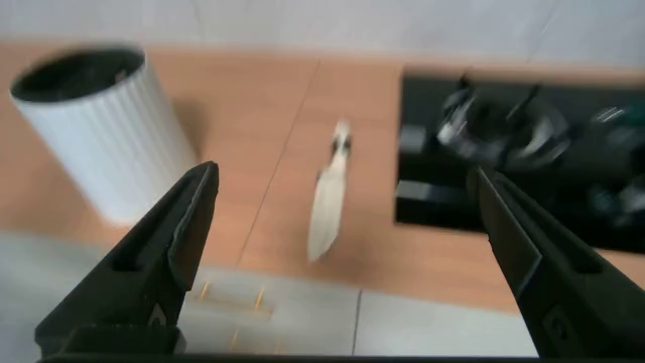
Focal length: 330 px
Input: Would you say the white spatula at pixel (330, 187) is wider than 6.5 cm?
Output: no
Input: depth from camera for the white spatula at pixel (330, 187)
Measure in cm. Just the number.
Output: 45.7
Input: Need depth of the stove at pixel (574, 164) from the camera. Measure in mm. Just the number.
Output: 486
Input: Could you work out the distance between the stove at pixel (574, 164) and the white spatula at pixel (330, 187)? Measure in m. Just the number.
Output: 0.369
